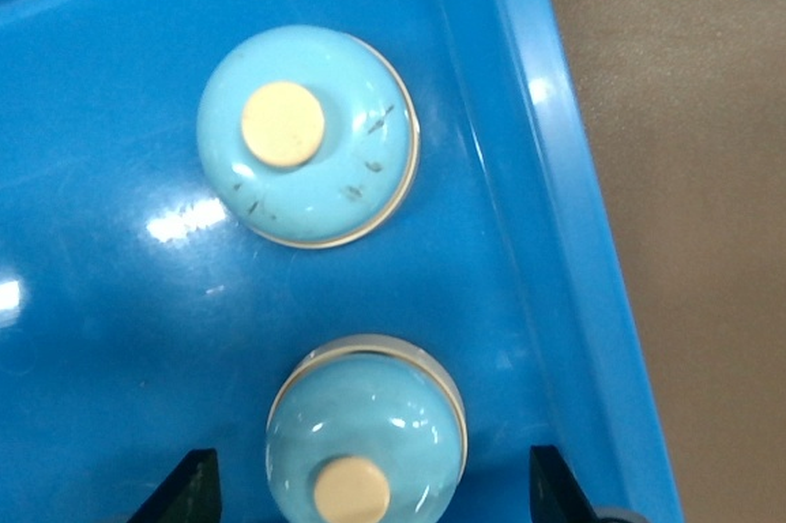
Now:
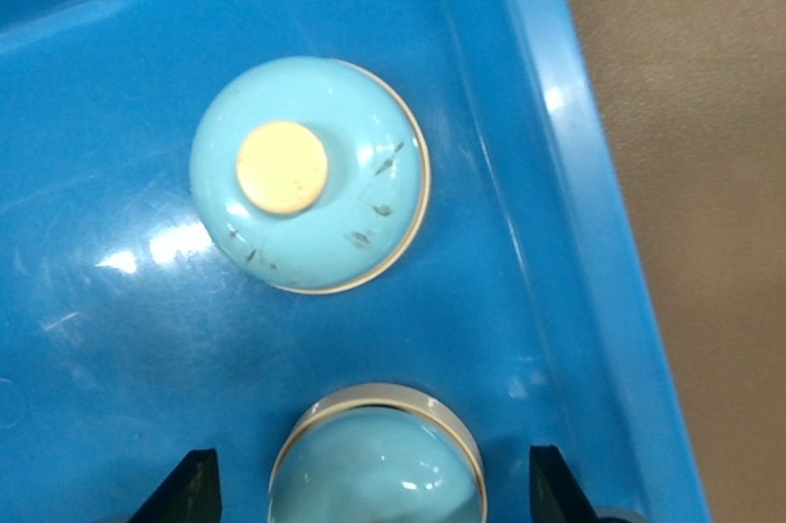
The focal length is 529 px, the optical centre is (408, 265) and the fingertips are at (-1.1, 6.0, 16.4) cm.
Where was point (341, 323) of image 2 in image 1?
[335, 279]
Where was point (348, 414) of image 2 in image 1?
[341, 359]
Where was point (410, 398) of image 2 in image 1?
[400, 347]
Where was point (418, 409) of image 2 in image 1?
[407, 356]
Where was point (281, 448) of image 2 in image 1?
[278, 392]
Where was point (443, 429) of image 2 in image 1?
[430, 376]
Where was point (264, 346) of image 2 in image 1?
[263, 299]
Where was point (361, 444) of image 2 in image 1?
[352, 384]
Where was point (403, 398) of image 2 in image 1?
[394, 346]
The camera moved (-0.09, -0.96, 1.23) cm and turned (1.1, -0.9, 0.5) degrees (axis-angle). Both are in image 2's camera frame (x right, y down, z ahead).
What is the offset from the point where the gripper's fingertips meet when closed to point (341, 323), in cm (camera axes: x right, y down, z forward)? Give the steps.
Match in image 1: (335, 279)
Lens distortion: small
Without the rotation = (335, 279) rotated by (-1.1, 0.9, -0.5) degrees = (344, 290)
Parallax in y = 290 - 323 = -33 px
Pixels from centre = 290 - 265 = 25 px
Depth = (focal length * move down - pixels from centre * move ahead) / parallax = (529 * (-0.96) - 25 * 1.23) / (-33) = (-507.84 - 30.75) / (-33) = -538.59 / (-33) = 16.3 cm
Right of the camera = (x - centre x) * depth / focal length = (341 - 408) * 16.3 / 529 = -2.1 cm
Down from the camera = (y - centre y) * depth / focal length = (323 - 265) * 16.3 / 529 = 1.8 cm
From the fingertips = (right, down, depth) - fingertips = (-2.1, 1.8, 16.3) - (-1.1, 6.0, 16.4) = (-1.0, -4.2, -0.1) cm
Would closing now pinch that exact spot? no
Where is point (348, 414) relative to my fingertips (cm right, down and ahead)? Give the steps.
Match in image 1: (341, 359)
Lens distortion: small
Without the rotation = (341, 359) rotated by (-1.1, 0.9, -0.5) degrees = (350, 370)
Parallax in y = 370 - 414 = -44 px
Pixels from centre = 370 - 265 = 105 px
Depth = (focal length * move down - pixels from centre * move ahead) / parallax = (529 * (-0.96) - 105 * 1.23) / (-44) = (-507.84 - 129.15) / (-44) = -636.99 / (-44) = 14.5 cm
Right of the camera = (x - centre x) * depth / focal length = (348 - 408) * 14.5 / 529 = -1.6 cm
Down from the camera = (y - centre y) * depth / focal length = (414 - 265) * 14.5 / 529 = 4.1 cm
From the fingertips = (right, down, depth) - fingertips = (-1.6, 4.1, 14.5) - (-1.1, 6.0, 16.4) = (-0.5, -1.9, -1.9) cm
Would closing now pinch that exact spot? no
